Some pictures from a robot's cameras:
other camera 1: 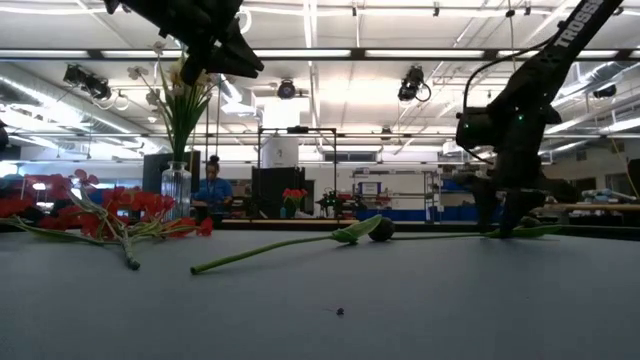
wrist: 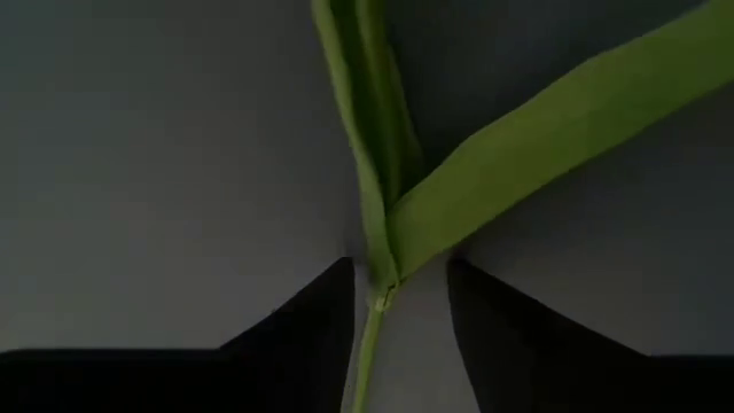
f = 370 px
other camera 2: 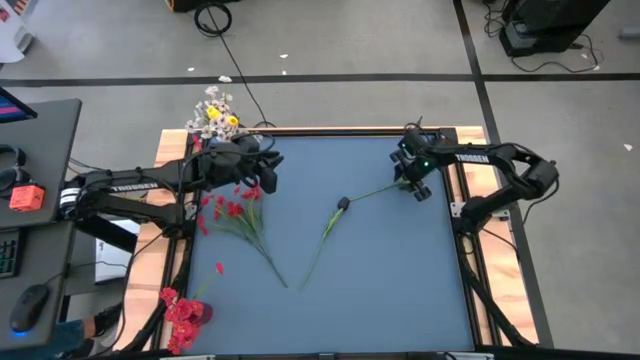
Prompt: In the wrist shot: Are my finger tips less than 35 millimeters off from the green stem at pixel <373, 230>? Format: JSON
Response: {"estimate": true}

